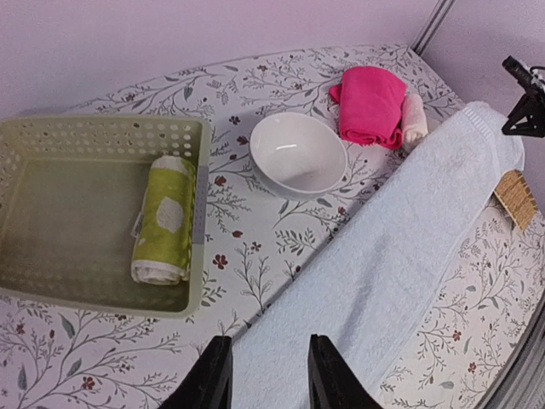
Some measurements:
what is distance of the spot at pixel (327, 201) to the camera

about 15.2 in

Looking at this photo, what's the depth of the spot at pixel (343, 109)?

about 17.3 in

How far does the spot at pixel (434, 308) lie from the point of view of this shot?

about 13.5 in

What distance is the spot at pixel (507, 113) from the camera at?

about 21.8 in

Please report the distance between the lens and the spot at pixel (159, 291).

about 11.3 in

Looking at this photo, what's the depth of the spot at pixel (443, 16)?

about 23.4 in

